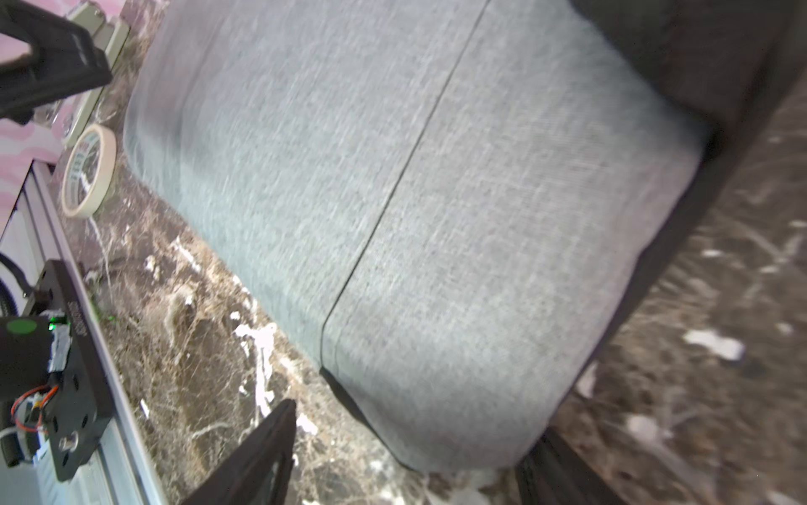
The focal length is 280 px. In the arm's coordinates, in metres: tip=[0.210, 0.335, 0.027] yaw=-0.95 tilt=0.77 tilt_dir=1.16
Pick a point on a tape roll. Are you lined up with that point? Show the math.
Tape roll: at (88, 170)
Spot straight below the gripper: (401, 414)
Error right in the image ~ -0.378 m
Error up in the image ~ 0.164 m
Image right, in the arm's axes = (cos(yaw), sin(yaw)) = (cos(-0.95), sin(-0.95)) = (0.582, -0.813)
Image up, in the arm's axes = (-sin(yaw), cos(yaw)) = (0.813, 0.582)
Move = error right * image right + error up * image up = -0.378 * (0.582, -0.813) + 0.164 * (0.813, 0.582) = (-0.087, 0.403) m
Target = tip + move = (0.210, 0.335) + (-0.087, 0.403) = (0.123, 0.738) m
Distance to move = sqrt((-0.087)**2 + 0.403**2) = 0.412 m
Lined up (within 0.02 m)? 0.412 >= 0.02, so no
